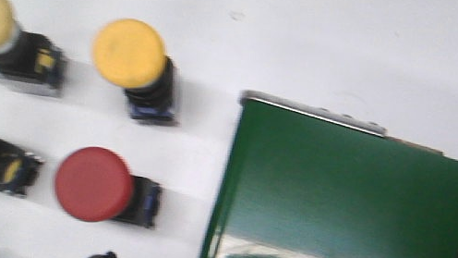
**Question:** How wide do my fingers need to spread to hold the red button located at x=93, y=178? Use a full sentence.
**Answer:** The red button located at x=93, y=178 is roughly 3.6 centimeters across.

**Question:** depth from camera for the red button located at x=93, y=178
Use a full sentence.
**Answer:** From the viewpoint of this photo, the red button located at x=93, y=178 is 22.7 centimeters away.

